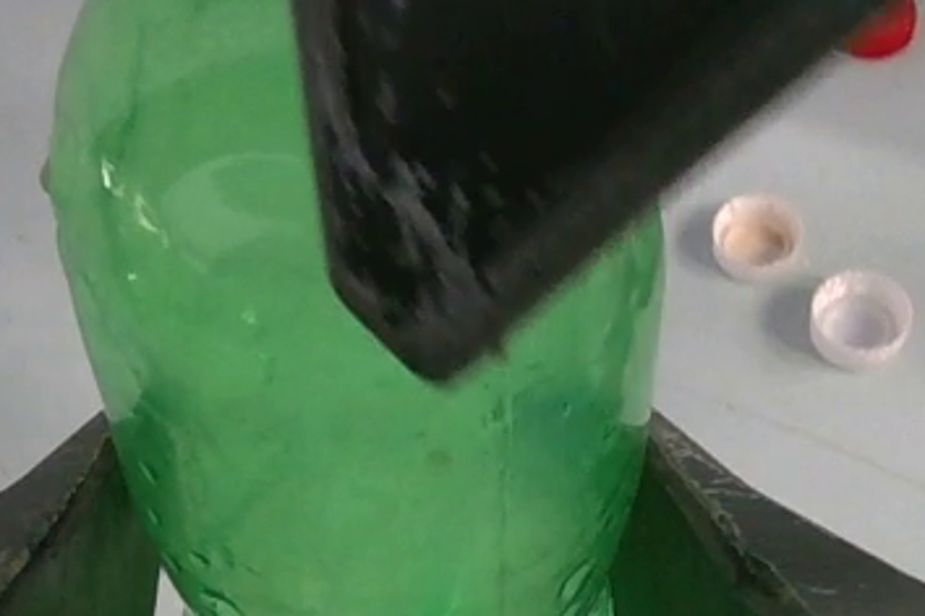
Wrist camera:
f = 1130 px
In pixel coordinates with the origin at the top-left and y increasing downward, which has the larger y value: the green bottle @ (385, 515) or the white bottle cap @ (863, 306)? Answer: the green bottle
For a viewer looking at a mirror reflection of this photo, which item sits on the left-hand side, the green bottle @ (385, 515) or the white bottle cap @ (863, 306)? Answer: the white bottle cap
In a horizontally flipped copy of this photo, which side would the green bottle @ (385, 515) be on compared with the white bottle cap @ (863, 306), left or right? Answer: right
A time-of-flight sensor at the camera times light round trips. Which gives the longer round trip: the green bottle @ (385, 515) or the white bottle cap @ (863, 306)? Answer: the white bottle cap
